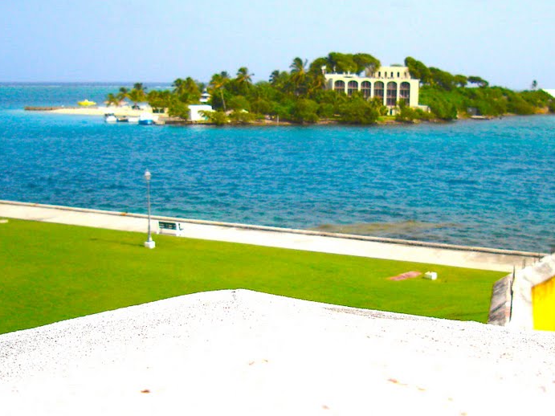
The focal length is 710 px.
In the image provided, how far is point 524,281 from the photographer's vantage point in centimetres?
1002

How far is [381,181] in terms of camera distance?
62.0m

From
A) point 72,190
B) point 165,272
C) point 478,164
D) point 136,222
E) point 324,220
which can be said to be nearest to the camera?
point 165,272

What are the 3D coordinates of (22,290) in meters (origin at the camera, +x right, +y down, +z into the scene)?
(-5.81, 1.88, 16.41)

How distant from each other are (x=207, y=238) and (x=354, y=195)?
99.4 ft

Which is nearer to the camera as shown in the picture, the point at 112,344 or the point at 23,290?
the point at 112,344

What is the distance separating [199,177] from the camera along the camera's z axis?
2515 inches

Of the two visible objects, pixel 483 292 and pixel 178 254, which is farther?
pixel 178 254

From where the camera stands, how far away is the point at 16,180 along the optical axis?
6232 centimetres

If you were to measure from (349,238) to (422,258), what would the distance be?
164 inches

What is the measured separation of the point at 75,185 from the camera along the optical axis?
2325 inches

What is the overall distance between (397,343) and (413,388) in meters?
0.82

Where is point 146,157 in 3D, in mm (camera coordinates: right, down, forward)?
(-14476, -5543, 79542)

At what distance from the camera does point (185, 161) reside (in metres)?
76.7

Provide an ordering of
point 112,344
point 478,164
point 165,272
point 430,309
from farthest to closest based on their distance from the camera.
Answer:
point 478,164
point 165,272
point 430,309
point 112,344

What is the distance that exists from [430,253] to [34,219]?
50.4ft

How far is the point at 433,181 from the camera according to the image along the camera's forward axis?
205 feet

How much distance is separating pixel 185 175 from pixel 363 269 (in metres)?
47.2

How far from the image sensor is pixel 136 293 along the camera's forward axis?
16367 millimetres

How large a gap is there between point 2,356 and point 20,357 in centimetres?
25

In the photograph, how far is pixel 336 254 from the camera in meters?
21.7

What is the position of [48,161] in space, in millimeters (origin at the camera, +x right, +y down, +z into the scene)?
(-24076, -4923, 76128)
